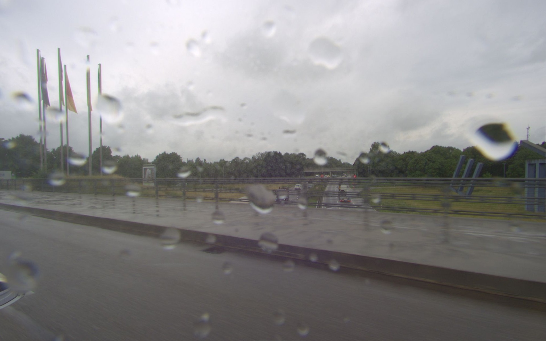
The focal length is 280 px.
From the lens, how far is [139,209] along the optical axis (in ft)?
34.8

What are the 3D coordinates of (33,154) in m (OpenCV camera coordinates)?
(-66.13, -5.66, 77.10)

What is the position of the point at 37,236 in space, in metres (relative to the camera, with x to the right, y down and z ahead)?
(-6.01, 1.49, 7.12)

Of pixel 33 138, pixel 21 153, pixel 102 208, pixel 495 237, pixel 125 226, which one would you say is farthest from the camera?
pixel 33 138

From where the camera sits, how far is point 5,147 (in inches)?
2643

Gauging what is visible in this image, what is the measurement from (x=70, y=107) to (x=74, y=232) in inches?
2092

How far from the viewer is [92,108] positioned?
165 ft

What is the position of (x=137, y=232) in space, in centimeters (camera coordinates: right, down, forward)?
(-371, 150, 763)

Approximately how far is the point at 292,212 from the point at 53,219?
856 cm

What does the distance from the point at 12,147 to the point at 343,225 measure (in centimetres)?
8952

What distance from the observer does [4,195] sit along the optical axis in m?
18.9

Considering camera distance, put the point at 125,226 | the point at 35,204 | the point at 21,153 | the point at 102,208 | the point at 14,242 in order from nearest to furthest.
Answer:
the point at 14,242, the point at 125,226, the point at 102,208, the point at 35,204, the point at 21,153

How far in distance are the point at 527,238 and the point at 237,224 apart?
620 centimetres

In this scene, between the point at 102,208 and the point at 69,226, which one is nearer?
the point at 69,226

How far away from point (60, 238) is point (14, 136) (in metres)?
97.4

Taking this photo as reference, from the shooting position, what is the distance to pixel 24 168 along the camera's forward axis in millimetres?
74934

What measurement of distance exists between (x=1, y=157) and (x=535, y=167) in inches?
4649

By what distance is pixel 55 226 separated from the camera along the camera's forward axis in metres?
8.57

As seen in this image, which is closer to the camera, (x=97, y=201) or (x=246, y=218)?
(x=246, y=218)

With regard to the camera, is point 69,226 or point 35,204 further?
point 35,204

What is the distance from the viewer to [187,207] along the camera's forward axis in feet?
36.0

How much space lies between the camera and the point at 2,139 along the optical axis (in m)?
67.1

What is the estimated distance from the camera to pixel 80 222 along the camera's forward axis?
31.1ft
